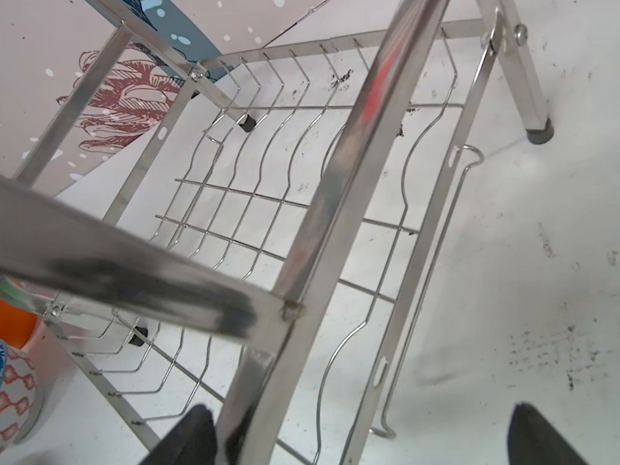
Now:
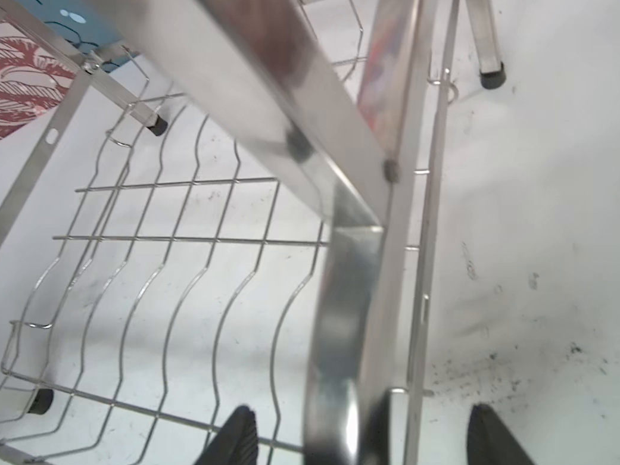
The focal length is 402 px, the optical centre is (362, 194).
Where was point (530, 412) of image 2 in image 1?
[610, 381]
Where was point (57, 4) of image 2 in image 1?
[168, 29]
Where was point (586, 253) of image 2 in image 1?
out of view
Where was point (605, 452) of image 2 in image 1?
out of view
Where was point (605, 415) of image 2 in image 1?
out of view
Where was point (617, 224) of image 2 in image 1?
out of view
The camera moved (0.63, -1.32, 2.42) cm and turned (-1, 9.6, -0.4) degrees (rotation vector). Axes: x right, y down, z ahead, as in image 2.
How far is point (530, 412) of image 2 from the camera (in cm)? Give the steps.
Same point in image 1: (610, 381)
Lens distortion: small, but non-square pixels can throw off triangulation
Estimated depth ≈ 18.1 cm
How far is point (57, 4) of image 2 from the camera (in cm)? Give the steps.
Same point in image 1: (168, 29)
Lens distortion: small, but non-square pixels can throw off triangulation
Estimated depth ≈ 46.1 cm
